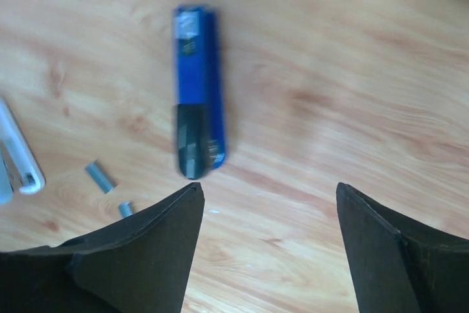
Prompt: Relative to the gripper, is the blue stapler @ (200, 120) on the left? Reply YES or NO.
Response: YES

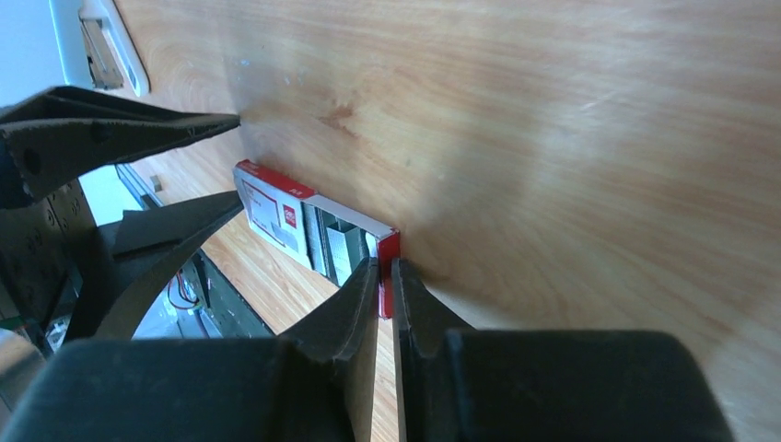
Prompt: Relative to the gripper, is the small white-and-red cardboard box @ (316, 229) on the left? Reply YES or NO.
Response: YES

